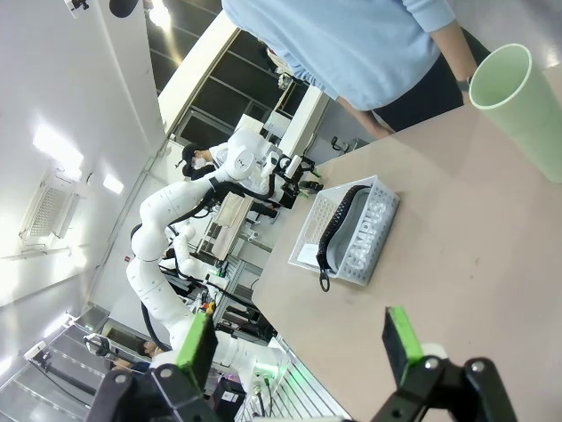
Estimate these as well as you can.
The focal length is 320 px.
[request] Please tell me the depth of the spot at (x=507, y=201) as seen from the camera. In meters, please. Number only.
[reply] 0.357
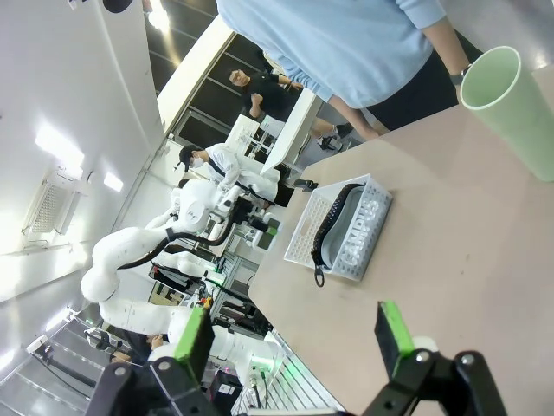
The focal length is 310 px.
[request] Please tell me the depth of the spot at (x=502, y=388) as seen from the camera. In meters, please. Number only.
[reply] 0.230
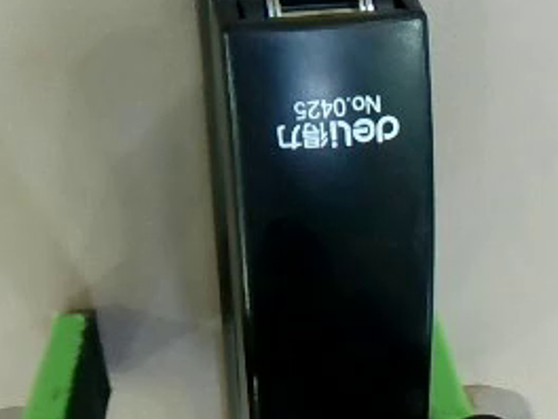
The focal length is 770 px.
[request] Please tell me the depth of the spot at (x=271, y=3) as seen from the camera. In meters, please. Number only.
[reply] 0.095
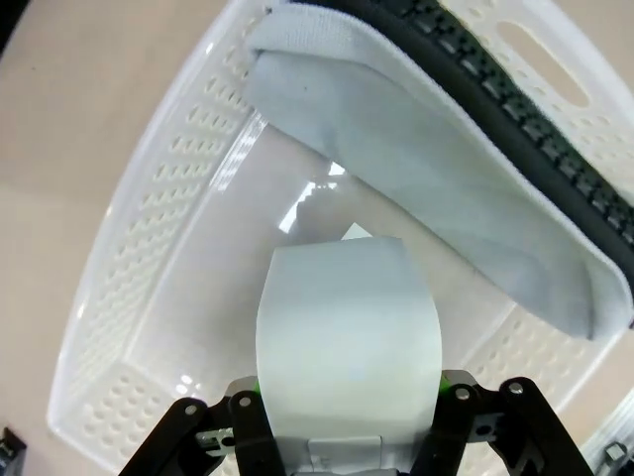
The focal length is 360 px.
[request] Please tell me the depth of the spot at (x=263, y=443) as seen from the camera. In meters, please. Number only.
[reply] 0.080
